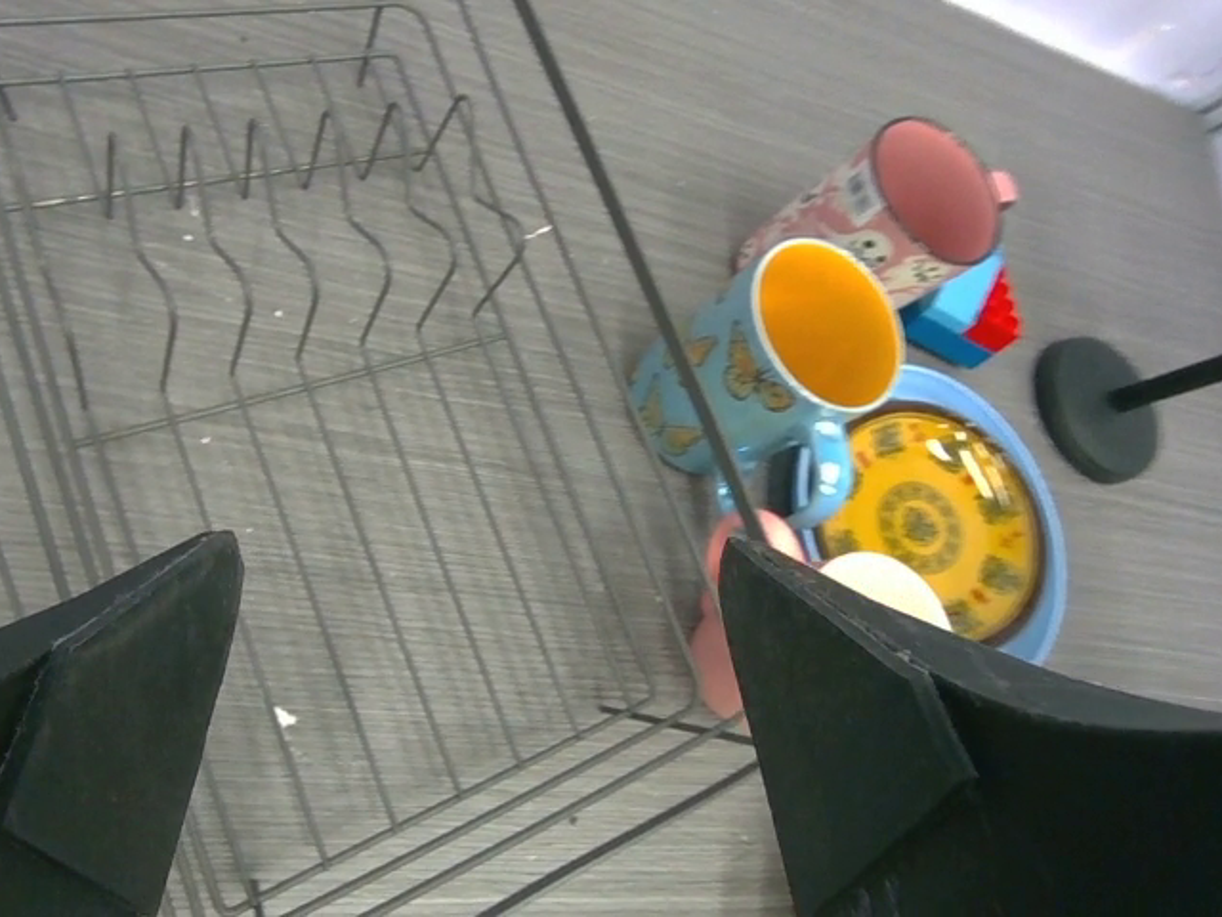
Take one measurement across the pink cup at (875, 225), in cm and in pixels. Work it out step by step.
Physical size ≈ 7.9 cm
Edges: (833, 173), (929, 291)
Apparent size = sqrt((929 - 833)^2 + (291 - 173)^2) = 152 px
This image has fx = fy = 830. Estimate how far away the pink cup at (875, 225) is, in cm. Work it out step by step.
Distance = focal length * physical size / apparent size = 830 * 7.9 / 152 = 43.1 cm
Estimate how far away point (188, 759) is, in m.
0.126
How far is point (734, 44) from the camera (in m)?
0.569
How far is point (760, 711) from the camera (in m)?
0.127
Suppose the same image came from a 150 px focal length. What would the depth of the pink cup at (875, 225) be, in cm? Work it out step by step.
Distance = focal length * physical size / apparent size = 150 * 7.9 / 152 = 7.8 cm
